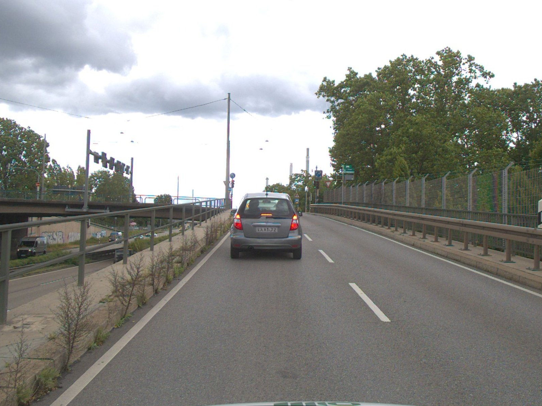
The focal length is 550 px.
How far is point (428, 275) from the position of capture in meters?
11.0

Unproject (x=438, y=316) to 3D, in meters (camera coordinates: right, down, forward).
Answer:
(2.23, 1.44, 7.22)

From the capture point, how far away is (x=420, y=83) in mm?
51275

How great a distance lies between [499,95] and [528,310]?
2416 inches

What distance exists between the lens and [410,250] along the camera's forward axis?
16501 millimetres

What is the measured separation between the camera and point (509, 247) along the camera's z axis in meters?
13.7

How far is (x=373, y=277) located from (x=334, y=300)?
277 centimetres

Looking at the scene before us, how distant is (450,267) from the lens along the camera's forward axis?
41.0 feet

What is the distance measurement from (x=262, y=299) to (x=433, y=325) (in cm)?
269

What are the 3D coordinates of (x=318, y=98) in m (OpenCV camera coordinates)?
(4.48, -9.41, 51.31)

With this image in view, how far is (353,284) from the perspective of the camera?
32.1 feet

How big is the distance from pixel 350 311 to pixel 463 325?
151cm

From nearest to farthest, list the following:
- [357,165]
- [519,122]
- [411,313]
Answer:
[411,313] → [357,165] → [519,122]

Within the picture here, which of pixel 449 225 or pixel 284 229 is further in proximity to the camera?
pixel 449 225

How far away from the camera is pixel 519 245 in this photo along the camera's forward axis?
1323 cm

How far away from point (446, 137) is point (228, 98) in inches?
917

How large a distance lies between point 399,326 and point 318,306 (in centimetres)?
152

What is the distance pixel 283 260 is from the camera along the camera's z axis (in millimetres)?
13248

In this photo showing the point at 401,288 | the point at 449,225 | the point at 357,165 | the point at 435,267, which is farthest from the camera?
the point at 357,165

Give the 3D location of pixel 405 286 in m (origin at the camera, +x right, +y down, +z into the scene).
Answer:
(2.40, 1.42, 9.70)

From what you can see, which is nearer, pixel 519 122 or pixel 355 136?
pixel 355 136

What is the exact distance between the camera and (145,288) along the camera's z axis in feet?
24.4
